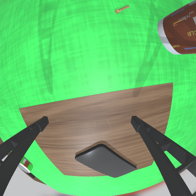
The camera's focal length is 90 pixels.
the can or the phone closer to end-of-arm tool ... the phone
gripper approach distance the bolt ... 0.6 in
the bolt vertical alignment error from the tool axis, hand camera ... up: 5.8 in
L/R of the bolt w.r.t. gripper ... right
